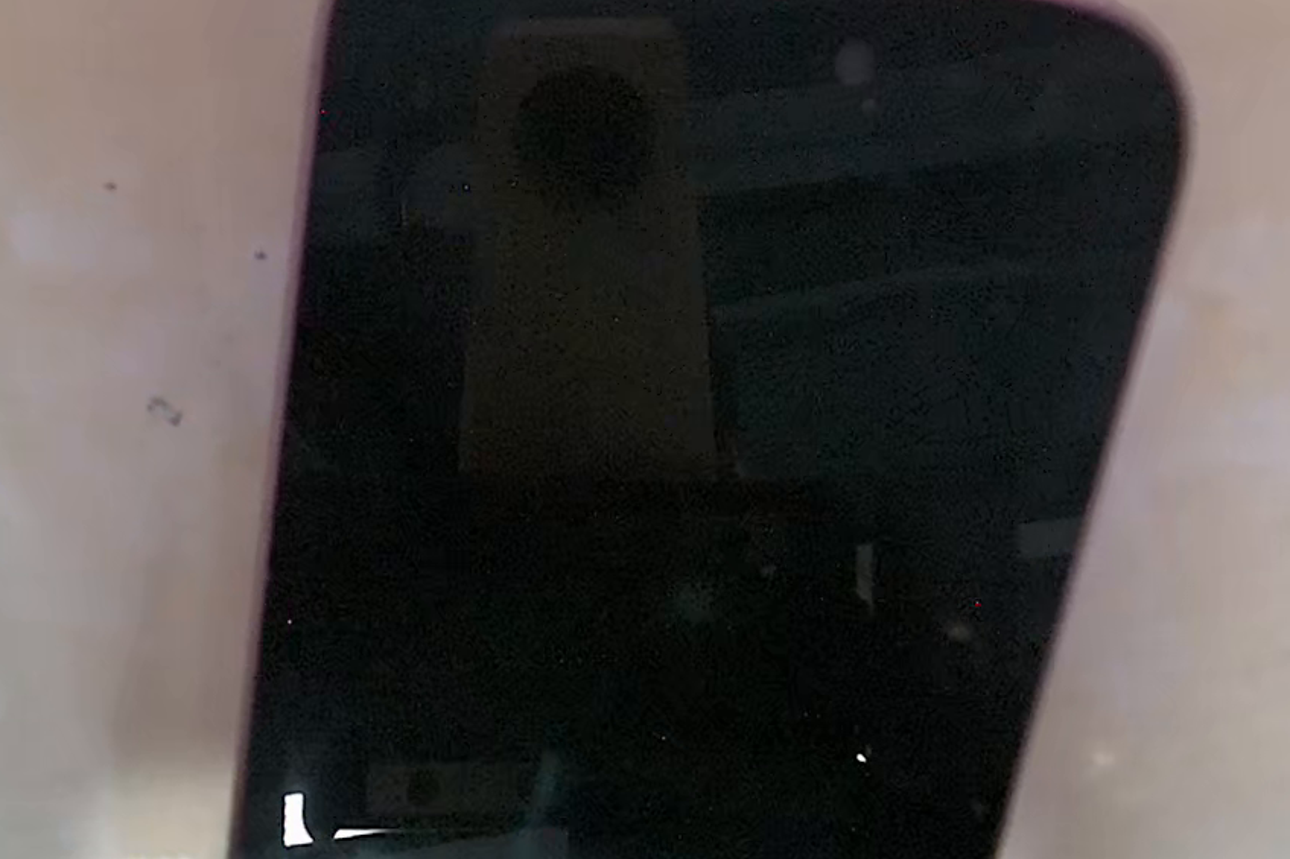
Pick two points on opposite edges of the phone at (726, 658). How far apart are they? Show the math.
Actual span ≈ 7.0 cm
Opposite edges: (263, 602), (1033, 696)
Apparent span = √((1033 − 263)² + (696 − 602)²) = 776 px
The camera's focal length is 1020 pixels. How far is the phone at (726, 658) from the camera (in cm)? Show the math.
Distance from the camera = focal length × actual span ÷ apparent span = 1020 × 7.0 ÷ 776 = 9.2 cm
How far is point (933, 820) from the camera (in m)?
0.095
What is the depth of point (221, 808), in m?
0.105
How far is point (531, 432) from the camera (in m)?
0.089
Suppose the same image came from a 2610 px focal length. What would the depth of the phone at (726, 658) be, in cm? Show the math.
Distance from the camera = focal length × actual span ÷ apparent span = 2610 × 7.0 ÷ 776 = 23.5 cm
